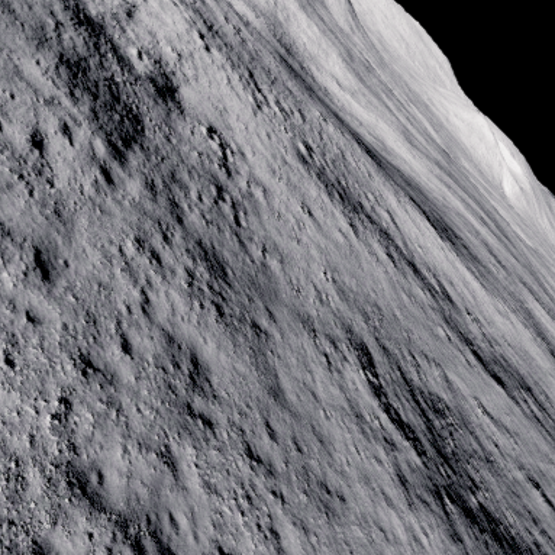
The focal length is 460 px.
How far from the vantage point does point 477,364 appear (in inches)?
1098

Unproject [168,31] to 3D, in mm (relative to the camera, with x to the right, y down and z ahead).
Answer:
(-5824, -13280, 23509)

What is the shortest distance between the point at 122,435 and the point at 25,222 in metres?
4.90

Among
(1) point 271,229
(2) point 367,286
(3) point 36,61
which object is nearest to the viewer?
(3) point 36,61

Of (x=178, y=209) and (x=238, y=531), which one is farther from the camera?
(x=178, y=209)

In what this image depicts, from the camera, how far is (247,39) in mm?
35947

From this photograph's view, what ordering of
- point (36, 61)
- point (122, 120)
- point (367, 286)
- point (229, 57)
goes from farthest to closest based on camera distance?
point (229, 57), point (367, 286), point (122, 120), point (36, 61)

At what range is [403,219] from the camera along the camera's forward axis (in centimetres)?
3785

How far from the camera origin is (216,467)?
9.59 meters

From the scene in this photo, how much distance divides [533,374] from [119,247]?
36025 mm

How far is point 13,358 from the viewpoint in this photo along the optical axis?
7.71 meters

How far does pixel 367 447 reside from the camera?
14065 mm

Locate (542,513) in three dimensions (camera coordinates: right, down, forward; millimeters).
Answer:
(10564, 9321, 20205)

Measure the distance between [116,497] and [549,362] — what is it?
156ft

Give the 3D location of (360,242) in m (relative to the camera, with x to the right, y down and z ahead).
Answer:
(4.54, -2.04, 25.91)

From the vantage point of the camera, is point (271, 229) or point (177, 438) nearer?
point (177, 438)

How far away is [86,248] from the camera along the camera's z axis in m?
10.5

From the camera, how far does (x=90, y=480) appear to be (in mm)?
7542

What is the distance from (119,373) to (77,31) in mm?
13781

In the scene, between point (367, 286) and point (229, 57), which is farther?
point (229, 57)

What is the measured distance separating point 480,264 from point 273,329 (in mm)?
45508

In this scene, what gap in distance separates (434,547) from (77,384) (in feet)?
34.4

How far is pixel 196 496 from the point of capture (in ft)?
29.0
